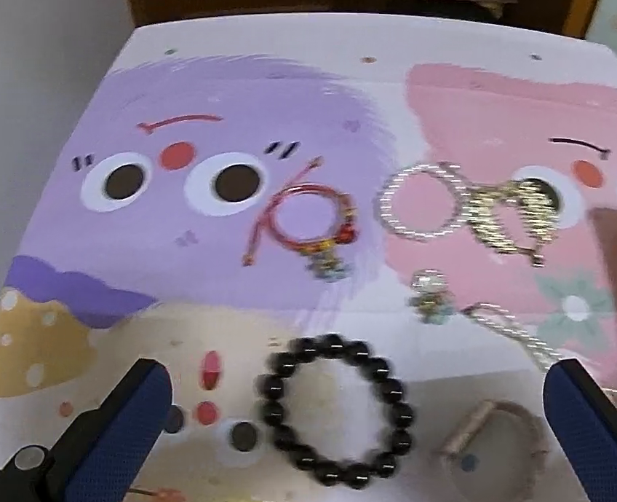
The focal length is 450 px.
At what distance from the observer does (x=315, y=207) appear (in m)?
0.333

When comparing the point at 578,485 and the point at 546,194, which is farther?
the point at 546,194

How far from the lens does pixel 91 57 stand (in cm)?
117.1

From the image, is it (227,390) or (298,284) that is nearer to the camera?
(227,390)

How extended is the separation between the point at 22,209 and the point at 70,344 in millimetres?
851

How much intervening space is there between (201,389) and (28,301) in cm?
16.1

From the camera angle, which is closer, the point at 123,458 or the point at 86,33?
the point at 123,458

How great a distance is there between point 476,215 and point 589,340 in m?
0.127

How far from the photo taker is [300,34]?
48.0 centimetres

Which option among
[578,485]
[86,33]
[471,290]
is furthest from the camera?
[86,33]

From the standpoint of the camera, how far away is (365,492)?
0.717ft

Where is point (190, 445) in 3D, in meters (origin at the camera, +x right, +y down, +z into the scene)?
(-0.070, 0.112, 0.237)

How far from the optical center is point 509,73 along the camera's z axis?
43.5 centimetres

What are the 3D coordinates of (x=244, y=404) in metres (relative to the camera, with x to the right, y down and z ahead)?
(-0.039, 0.089, 0.252)

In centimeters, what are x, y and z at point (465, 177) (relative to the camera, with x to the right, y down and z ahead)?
(12.7, -6.0, 34.5)

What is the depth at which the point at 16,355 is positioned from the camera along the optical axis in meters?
0.269

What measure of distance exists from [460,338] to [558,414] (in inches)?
7.05

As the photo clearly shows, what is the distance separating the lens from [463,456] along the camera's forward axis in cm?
22.6

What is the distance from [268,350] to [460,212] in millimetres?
174

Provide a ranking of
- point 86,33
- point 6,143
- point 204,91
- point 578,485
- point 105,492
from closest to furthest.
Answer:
1. point 105,492
2. point 578,485
3. point 204,91
4. point 6,143
5. point 86,33

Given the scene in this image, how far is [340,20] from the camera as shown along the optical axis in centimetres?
49.9

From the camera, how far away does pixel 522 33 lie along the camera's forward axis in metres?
0.492

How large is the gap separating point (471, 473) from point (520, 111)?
34.1cm
